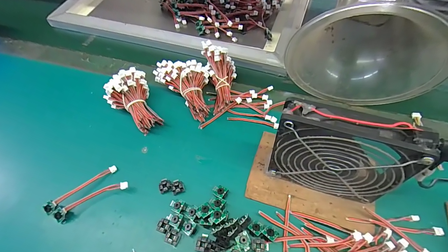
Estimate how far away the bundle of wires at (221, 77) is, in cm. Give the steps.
Edge pixels: (208, 39), (222, 109)
True size ≈ 11.1 cm
Apparent size = √((222 - 208)² + (109 - 39)²) = 71 px
Focal length ≈ 240 px
Distance from the camera = focal length × true size / apparent size = 240 × 11.1 / 71 = 37.5 cm
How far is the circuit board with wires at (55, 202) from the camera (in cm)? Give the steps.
Edge pixels: (44, 211), (115, 165)
True size ≈ 10.4 cm
Apparent size = √((115 - 44)² + (211 - 165)²) = 85 px
Distance from the camera = focal length × true size / apparent size = 240 × 10.4 / 85 = 29.4 cm
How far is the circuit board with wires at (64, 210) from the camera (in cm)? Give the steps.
Edge pixels: (56, 220), (126, 181)
True size ≈ 9.7 cm
Apparent size = √((126 - 56)² + (220 - 181)²) = 80 px
Distance from the camera = focal length × true size / apparent size = 240 × 9.7 / 80 = 29.1 cm
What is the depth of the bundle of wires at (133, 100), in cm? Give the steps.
Edge pixels: (112, 75), (149, 131)
True size ≈ 9.9 cm
Apparent size = √((149 - 112)² + (131 - 75)²) = 67 px
Distance from the camera = focal length × true size / apparent size = 240 × 9.9 / 67 = 35.5 cm
